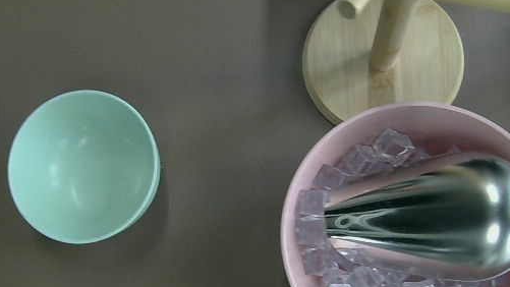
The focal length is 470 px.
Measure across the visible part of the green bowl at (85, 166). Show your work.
True size ≈ 13.3 cm
Opposite edges: (14, 201), (150, 133)
Apparent size = sqrt((150 - 14)^2 + (201 - 133)^2) = 152 px
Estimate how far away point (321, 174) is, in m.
0.377
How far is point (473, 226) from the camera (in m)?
0.318
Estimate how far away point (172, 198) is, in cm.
45.3
